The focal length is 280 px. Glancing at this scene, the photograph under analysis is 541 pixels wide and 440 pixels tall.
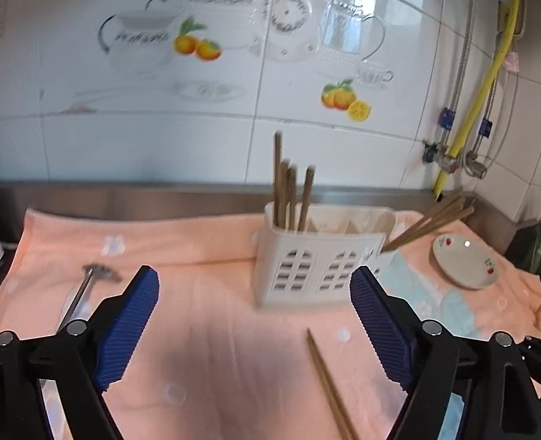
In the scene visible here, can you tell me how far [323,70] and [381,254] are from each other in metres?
0.28

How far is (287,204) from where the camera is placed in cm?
27.4

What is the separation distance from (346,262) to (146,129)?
32.5 centimetres

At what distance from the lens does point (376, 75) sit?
399 mm

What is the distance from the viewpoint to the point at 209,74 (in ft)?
1.11

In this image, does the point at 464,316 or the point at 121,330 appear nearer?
the point at 121,330

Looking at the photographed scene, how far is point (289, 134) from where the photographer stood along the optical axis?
0.42m

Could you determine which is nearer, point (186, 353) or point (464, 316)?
point (186, 353)

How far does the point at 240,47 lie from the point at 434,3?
1.272 ft

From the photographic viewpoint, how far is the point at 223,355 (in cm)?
30.9

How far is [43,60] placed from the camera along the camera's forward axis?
9.63 inches

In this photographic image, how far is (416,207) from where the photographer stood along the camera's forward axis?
56.2 centimetres

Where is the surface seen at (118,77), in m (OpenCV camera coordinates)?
(-0.203, -0.187, 0.301)

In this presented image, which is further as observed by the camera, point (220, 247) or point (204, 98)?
point (220, 247)

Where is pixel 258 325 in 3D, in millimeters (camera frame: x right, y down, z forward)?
(-14, 142, 359)

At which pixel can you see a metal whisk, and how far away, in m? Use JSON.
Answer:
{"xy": [77, 298], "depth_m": 0.288}

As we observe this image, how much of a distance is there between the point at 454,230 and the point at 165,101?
0.68 metres

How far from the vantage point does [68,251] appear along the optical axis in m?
0.36
